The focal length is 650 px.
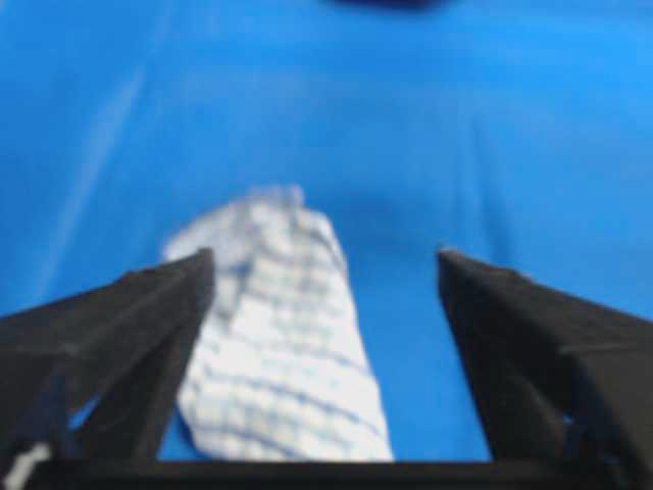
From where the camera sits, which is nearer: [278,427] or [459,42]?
[278,427]

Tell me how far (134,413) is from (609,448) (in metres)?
0.09

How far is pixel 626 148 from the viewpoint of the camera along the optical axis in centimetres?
52.0

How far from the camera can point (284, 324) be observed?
0.35 meters

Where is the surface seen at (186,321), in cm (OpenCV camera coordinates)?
(-2.9, 1.8, 14.7)

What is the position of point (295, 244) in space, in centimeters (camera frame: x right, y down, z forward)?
(-1.2, 0.2, 38.4)

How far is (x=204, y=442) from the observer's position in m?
0.32

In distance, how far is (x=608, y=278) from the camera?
430 millimetres

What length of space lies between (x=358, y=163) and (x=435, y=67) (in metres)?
0.15

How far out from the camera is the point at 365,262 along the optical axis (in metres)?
0.43

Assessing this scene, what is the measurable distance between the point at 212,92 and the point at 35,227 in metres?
0.19

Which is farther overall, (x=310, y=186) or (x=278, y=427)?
(x=310, y=186)

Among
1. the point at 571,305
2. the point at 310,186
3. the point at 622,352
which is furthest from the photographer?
the point at 310,186

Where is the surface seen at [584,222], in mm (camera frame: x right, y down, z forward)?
(192, -13, 463)

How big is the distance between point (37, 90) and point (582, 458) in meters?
0.56

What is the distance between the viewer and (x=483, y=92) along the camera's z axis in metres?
0.56

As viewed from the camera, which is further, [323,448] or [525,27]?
[525,27]

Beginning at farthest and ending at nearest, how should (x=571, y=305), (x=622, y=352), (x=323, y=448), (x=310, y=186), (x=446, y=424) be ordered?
(x=310, y=186)
(x=446, y=424)
(x=323, y=448)
(x=571, y=305)
(x=622, y=352)

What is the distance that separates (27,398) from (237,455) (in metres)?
0.24

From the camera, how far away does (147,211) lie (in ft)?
1.49

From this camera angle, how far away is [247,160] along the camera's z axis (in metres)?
0.49

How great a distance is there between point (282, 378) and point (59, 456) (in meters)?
0.24

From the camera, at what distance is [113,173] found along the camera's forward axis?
18.90 inches
